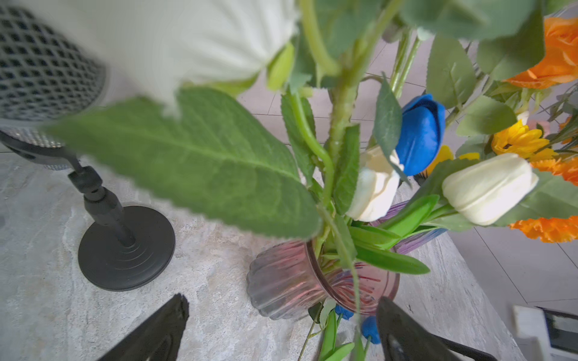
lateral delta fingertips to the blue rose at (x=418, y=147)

Right 7.4 centimeters

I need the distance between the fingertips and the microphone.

11.8 centimeters

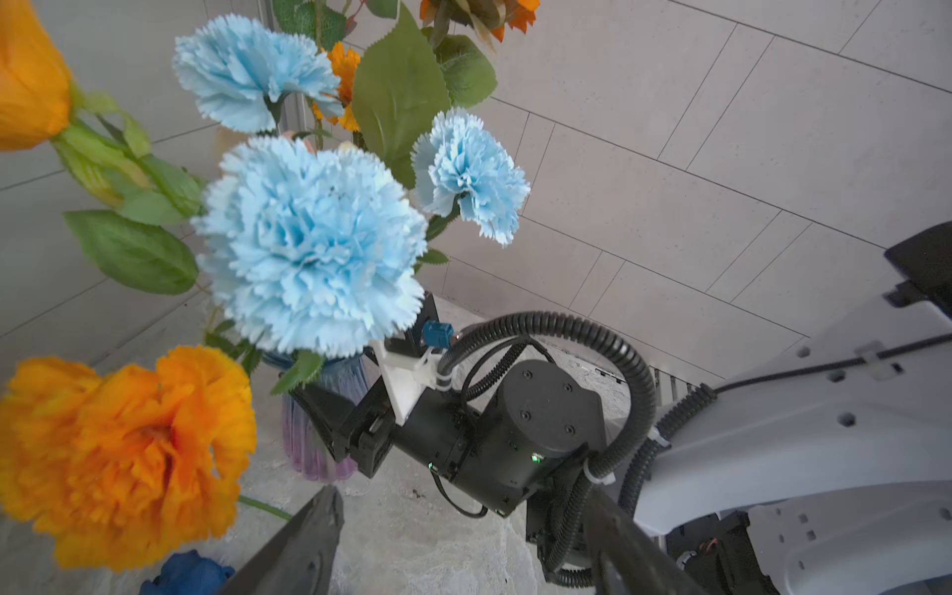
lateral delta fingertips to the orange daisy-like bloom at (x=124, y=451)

Left 10.3 centimeters

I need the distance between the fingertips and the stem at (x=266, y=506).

35.7 centimeters

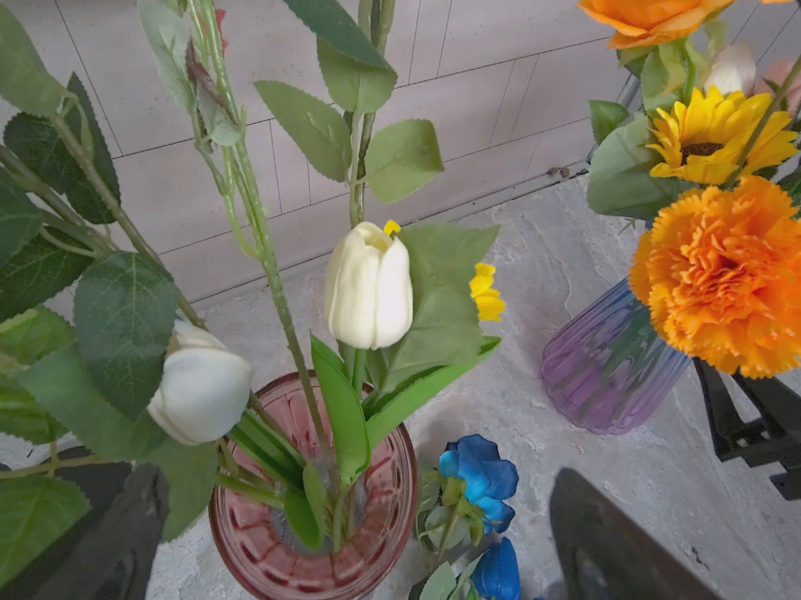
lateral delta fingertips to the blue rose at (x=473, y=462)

Right 9.5 centimeters

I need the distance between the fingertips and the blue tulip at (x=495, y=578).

32.7 centimeters

